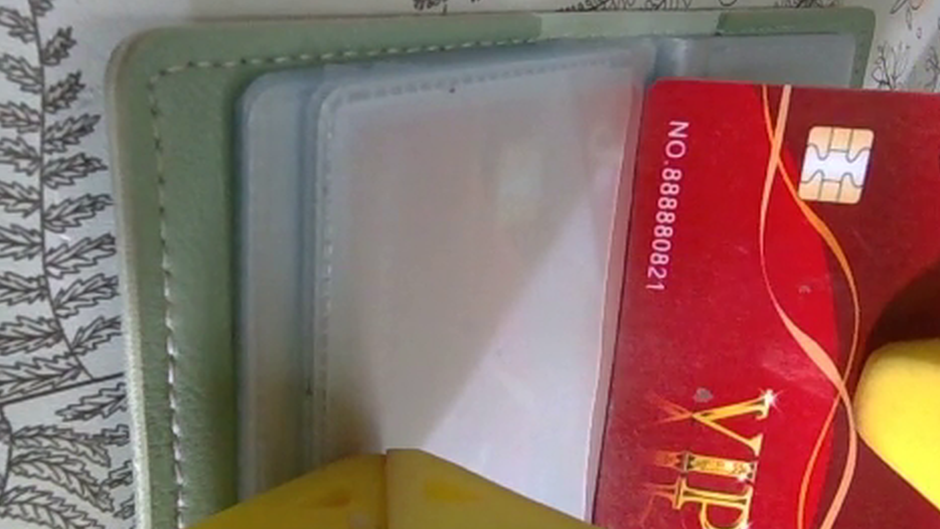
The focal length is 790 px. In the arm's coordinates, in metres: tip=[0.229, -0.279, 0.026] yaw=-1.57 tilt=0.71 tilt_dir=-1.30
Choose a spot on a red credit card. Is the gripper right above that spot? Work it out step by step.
Red credit card: at (779, 346)
Where the gripper would land: (331, 451)
Gap right in the image ~ 0.062 m
Gap up in the image ~ 0.005 m
Image right, in the arm's axes = (cos(yaw), sin(yaw)) = (cos(-1.57), sin(-1.57)) = (0.001, -1.000)
Image up, in the arm's axes = (-sin(yaw), cos(yaw)) = (1.000, 0.001)
Move = gap right * image right + gap up * image up = 0.062 * (0.001, -1.000) + 0.005 * (1.000, 0.001) = (0.005, -0.062) m
Goal = tip + move = (0.229, -0.279) + (0.005, -0.062) = (0.234, -0.341) m
Length of the move = sqrt(0.005**2 + (-0.062)**2) = 0.062 m
Lined up (within 0.02 m)? 0.062 >= 0.02, so no
